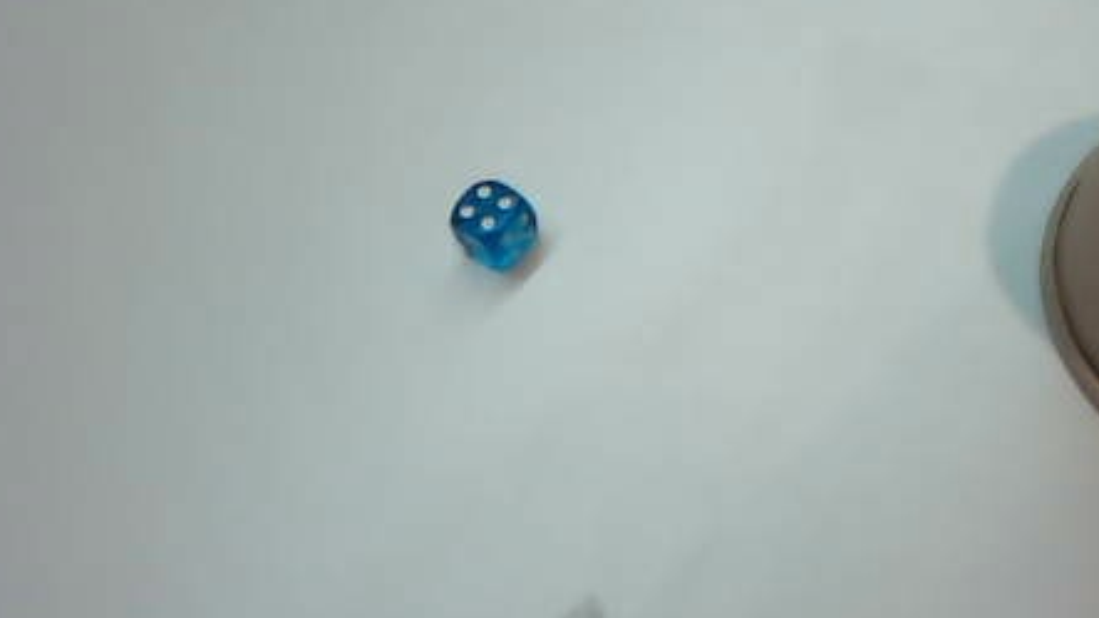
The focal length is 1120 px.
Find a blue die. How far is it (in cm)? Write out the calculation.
Position in the image: (492, 219)
Edge pixels: (463, 194), (524, 255)
Size in the image = √((524 − 463)² + (255 − 194)²) = 86 px
True size ≈ 1.6 cm
Depth = focal length × true size ÷ size in the image = 1120 × 1.6 ÷ 86 = 20.8 cm
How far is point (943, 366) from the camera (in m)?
0.19
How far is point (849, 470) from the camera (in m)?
0.18
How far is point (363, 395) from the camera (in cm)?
19.7
